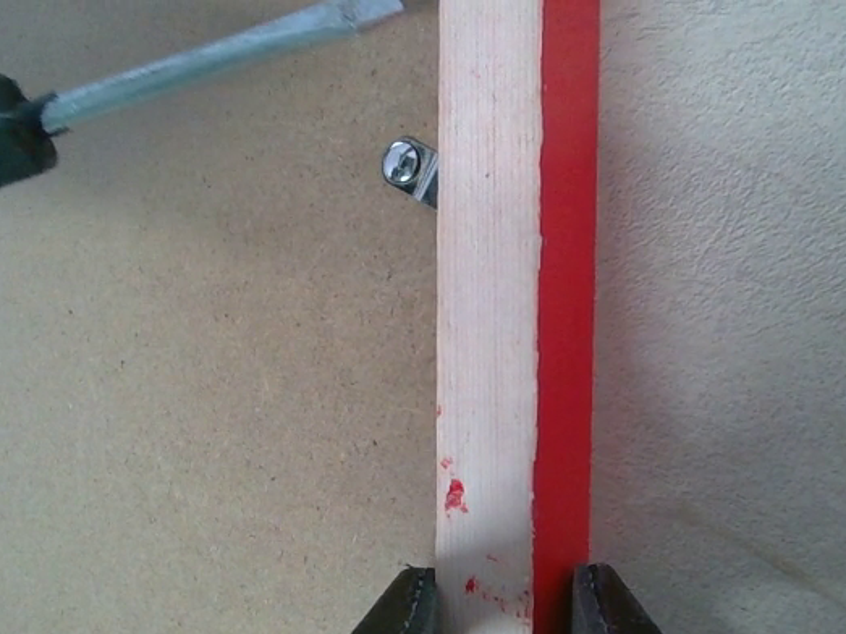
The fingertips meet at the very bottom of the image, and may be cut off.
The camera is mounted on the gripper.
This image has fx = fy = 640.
I need the approach-axis distance from the fingertips to the screwdriver located at (x=21, y=125).
Answer: 0.006 m.
Is the gripper to the left of the screwdriver located at (x=21, y=125) in the image? Yes or no?
Answer: No.
What is the vertical displacement of the screwdriver located at (x=21, y=125) from the gripper axis in the gripper's frame?
Answer: Up 0.067 m.
